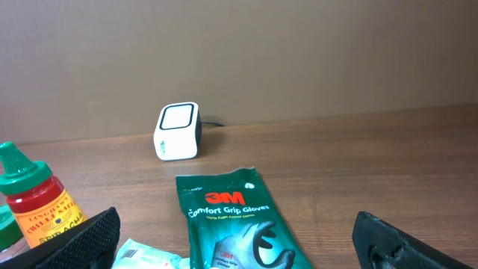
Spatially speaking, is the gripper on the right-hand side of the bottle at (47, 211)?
Yes
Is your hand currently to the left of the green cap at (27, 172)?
No
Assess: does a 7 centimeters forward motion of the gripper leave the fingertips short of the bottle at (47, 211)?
Yes
